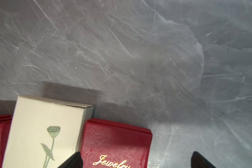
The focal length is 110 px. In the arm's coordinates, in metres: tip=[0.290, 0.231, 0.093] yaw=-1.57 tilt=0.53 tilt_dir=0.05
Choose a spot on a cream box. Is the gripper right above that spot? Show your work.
Cream box: at (41, 131)
Spot straight below the gripper: (137, 141)
Error right in the image ~ -0.118 m
Error up in the image ~ 0.011 m
Image right, in the arm's axes = (cos(yaw), sin(yaw)) = (cos(-1.57), sin(-1.57)) = (0.001, -1.000)
Image up, in the arm's axes = (-sin(yaw), cos(yaw)) = (1.000, 0.001)
Move = error right * image right + error up * image up = -0.118 * (0.001, -1.000) + 0.011 * (1.000, 0.001) = (0.011, 0.118) m
New position = tip + move = (0.290, 0.231) + (0.011, 0.118) = (0.301, 0.349) m
Length of the move = sqrt(0.011**2 + 0.118**2) = 0.119 m
Lined up (within 0.02 m)? 0.119 >= 0.02, so no
